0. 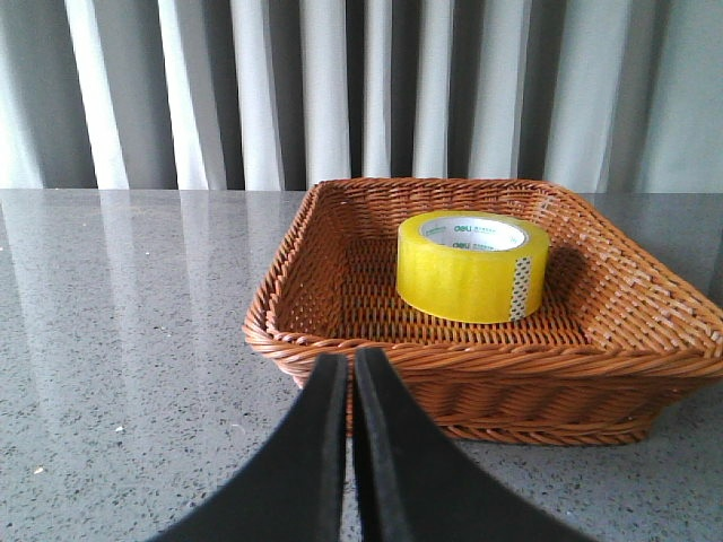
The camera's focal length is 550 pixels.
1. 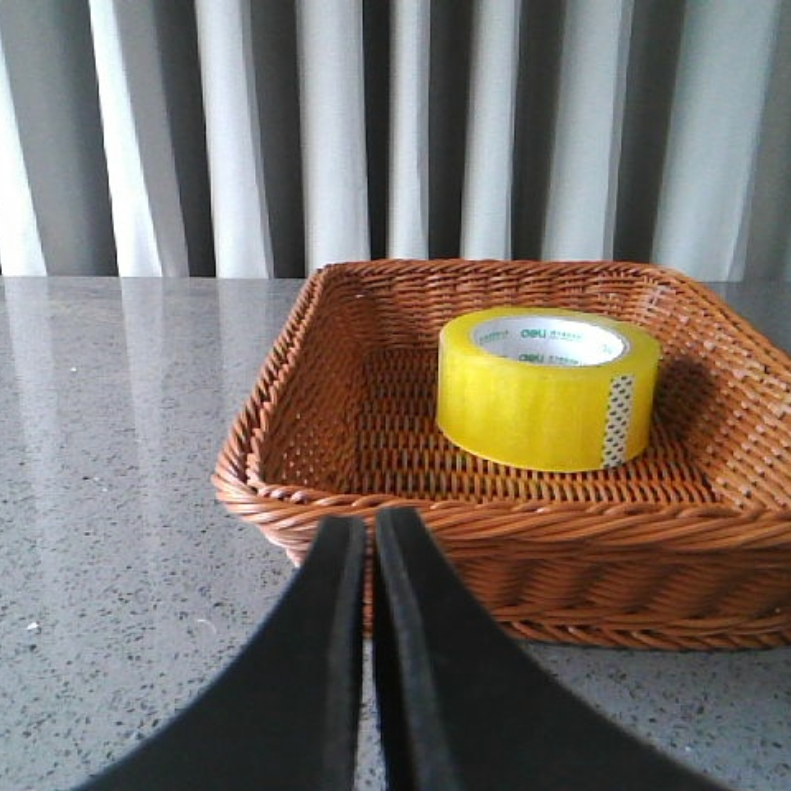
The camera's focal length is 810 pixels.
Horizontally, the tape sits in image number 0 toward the right.
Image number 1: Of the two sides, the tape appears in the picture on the right.
